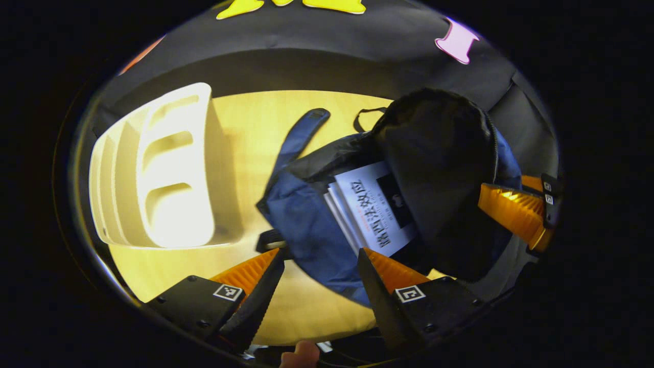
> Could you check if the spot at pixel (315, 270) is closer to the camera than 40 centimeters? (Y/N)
Y
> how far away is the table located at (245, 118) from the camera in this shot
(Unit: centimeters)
33.5
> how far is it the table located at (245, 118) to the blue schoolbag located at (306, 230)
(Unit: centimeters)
33.3
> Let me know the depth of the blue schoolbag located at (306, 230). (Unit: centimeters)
24.4
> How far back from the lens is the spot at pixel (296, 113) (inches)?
14.8
